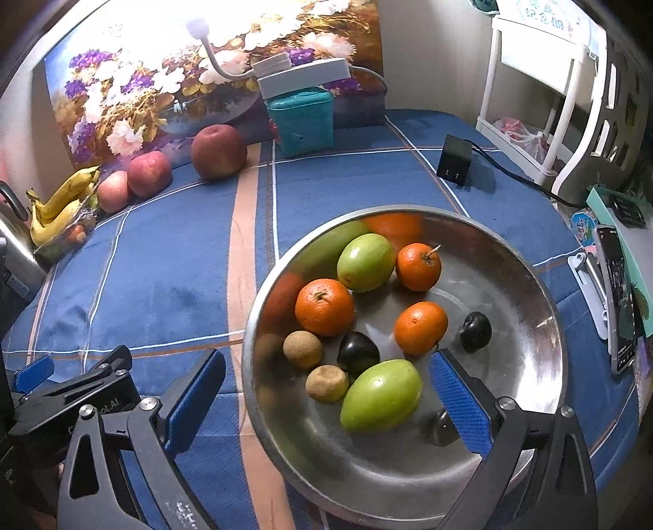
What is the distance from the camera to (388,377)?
125 millimetres

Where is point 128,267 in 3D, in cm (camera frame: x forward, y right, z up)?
(22.8, -23.2, 1.5)

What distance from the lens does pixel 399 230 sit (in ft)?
0.660

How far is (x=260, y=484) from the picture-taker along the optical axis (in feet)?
0.396

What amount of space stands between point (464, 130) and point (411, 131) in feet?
0.413

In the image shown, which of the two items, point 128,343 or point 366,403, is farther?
point 128,343

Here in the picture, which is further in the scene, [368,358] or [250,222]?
[250,222]

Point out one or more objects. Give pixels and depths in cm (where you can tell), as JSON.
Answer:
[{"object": "phone", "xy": [618, 298]}, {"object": "black charger", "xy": [455, 165], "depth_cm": 24.4}, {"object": "steel bowl", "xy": [530, 407]}]

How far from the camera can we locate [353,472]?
0.120 metres

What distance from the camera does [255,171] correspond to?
0.292m

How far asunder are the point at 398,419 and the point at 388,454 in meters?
0.036

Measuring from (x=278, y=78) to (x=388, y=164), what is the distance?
0.177 meters

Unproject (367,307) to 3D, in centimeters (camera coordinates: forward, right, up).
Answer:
(18.7, 3.2, -2.1)

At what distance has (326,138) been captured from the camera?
0.975 ft

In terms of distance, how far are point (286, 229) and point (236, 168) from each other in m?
0.137

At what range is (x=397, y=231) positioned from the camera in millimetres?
202

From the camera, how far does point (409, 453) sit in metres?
0.128

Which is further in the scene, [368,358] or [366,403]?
[368,358]
